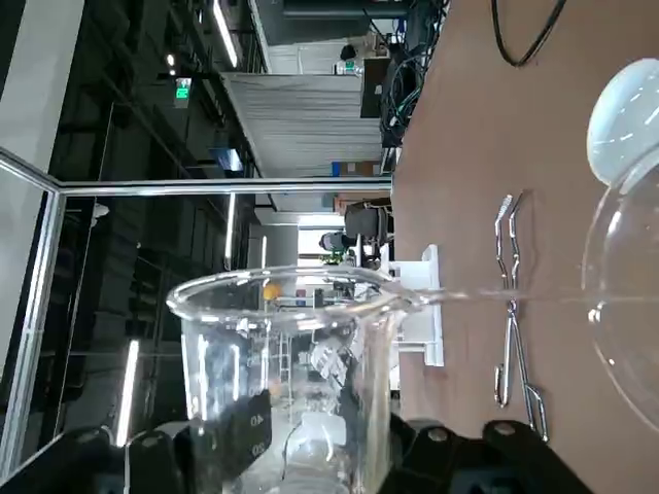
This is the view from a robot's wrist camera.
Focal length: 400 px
1. From the camera's point of view, which is nearer: point column 203, row 285 or point column 224, row 329? Return JSON.
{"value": "point column 224, row 329"}
2. how far between point column 456, row 436 and point column 602, row 114
Answer in inches. No need to be exact. Return JSON.
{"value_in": 9}
3. How far from the camera would you say point column 519, row 344 is? Answer in inches. No need to be exact. Return JSON.
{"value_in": 15}
4. At what distance from the camera does point column 602, row 114 appear? Answer in inches. No need to be exact. Return JSON.
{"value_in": 9}
